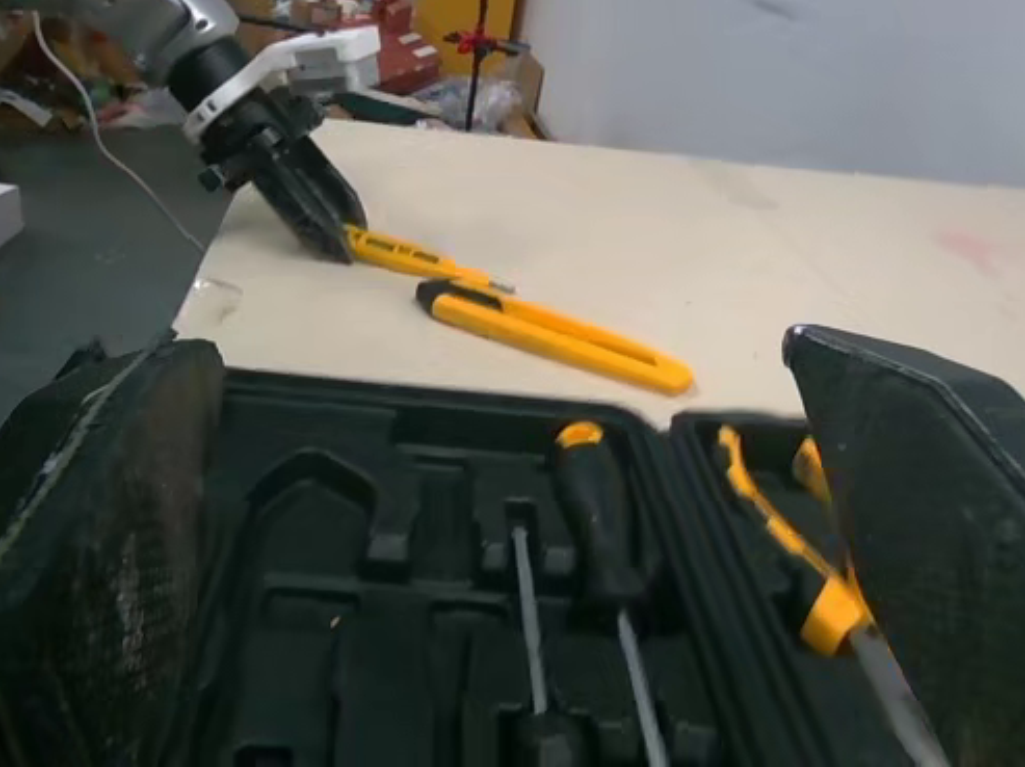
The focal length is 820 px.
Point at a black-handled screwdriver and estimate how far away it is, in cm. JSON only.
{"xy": [591, 491], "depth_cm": 26.9}
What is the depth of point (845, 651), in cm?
22.5
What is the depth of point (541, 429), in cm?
30.7
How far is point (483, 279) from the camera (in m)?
0.455
